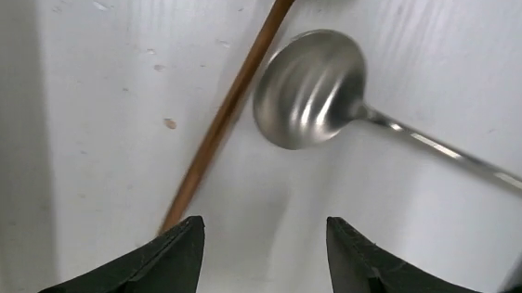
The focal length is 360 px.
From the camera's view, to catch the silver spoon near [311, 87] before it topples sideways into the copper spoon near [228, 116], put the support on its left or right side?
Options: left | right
left
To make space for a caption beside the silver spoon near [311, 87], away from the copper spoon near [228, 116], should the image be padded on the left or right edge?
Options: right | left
right
